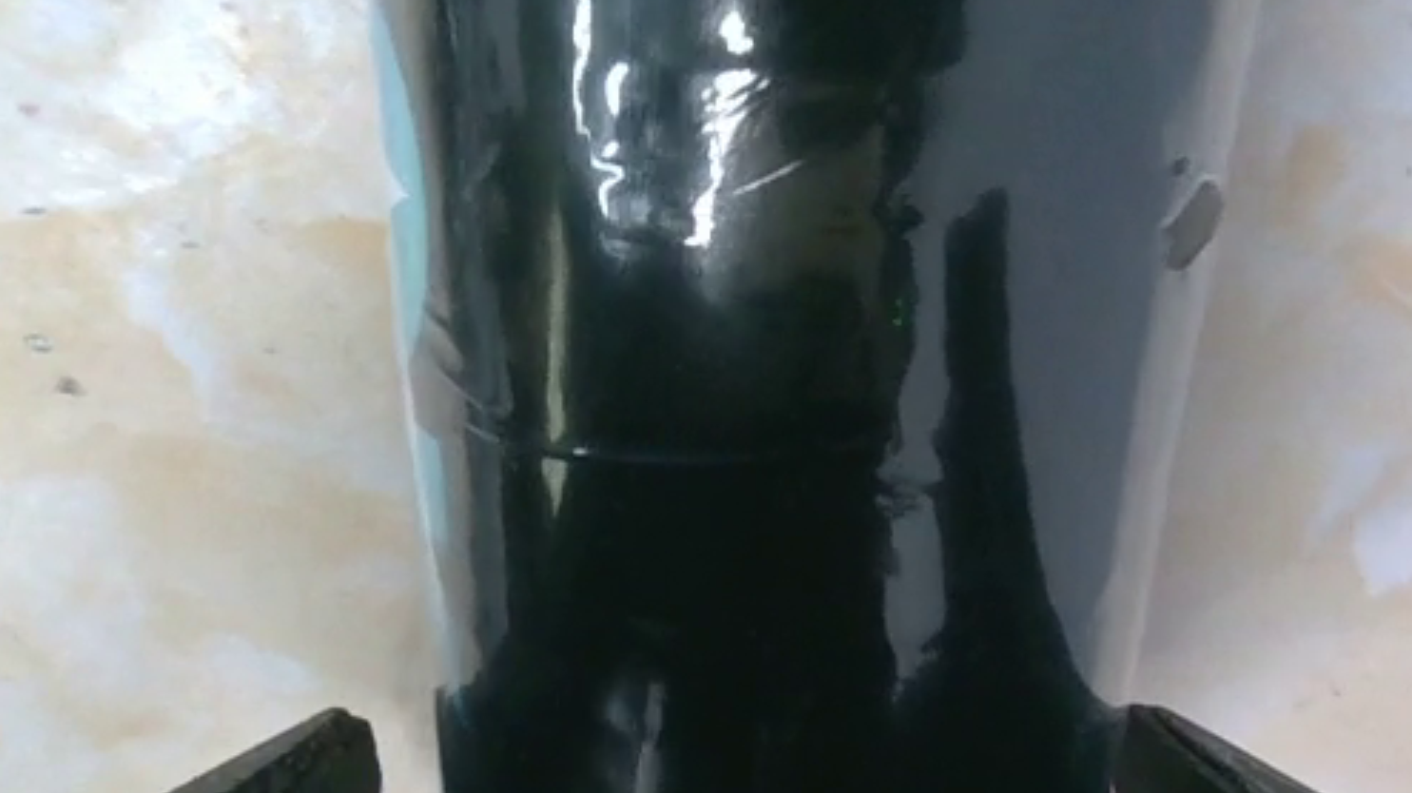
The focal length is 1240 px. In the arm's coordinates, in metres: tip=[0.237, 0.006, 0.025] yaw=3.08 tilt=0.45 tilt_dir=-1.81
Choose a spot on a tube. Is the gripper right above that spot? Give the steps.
Tube: at (797, 591)
Spot straight below the gripper: (746, 737)
Offset right in the image ≈ 0.002 m
Offset up in the image ≈ 0.035 m
Image right, in the arm's axes = (cos(yaw), sin(yaw)) = (cos(3.08), sin(3.08)) = (-0.998, 0.062)
Image up, in the arm's axes = (-sin(yaw), cos(yaw)) = (-0.062, -0.998)
Move = offset right · image right + offset up · image up = 0.002 · (-0.998, 0.062) + 0.035 · (-0.062, -0.998) = (-0.004, -0.035) m
Target = tip + move = (0.237, 0.006) + (-0.004, -0.035) = (0.233, -0.029) m
Distance to move = √((-0.004)² + (-0.035)²) = 0.035 m
Lined up (within 0.02 m)? 0.035 ≥ 0.02, so no
